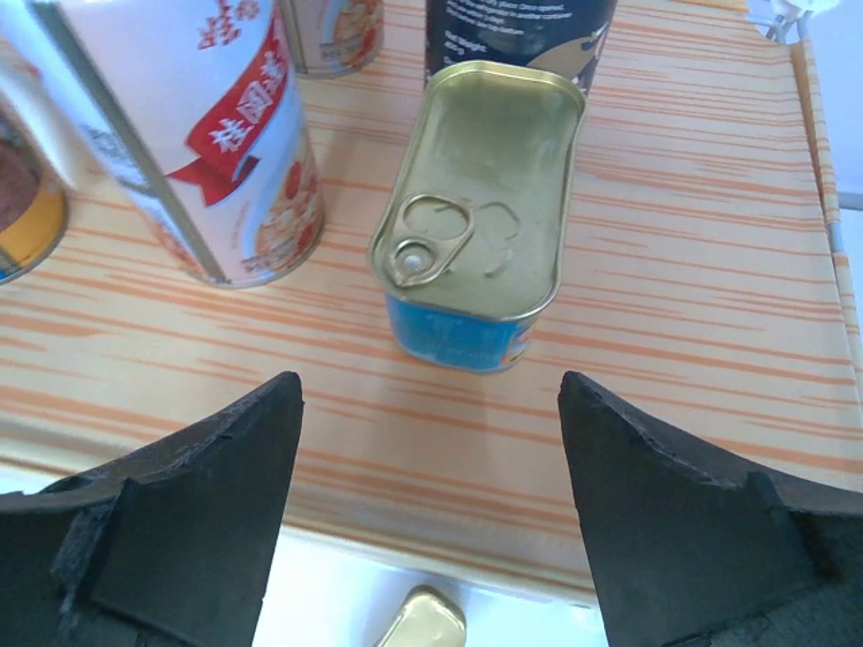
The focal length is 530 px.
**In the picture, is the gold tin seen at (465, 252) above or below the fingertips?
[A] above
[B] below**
A

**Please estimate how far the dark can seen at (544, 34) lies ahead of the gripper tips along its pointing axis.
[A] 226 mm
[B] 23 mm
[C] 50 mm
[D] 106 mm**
D

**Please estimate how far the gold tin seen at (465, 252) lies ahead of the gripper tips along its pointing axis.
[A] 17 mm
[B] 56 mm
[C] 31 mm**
C

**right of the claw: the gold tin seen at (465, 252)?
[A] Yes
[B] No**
A

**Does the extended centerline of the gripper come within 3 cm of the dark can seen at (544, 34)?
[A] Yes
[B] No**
B

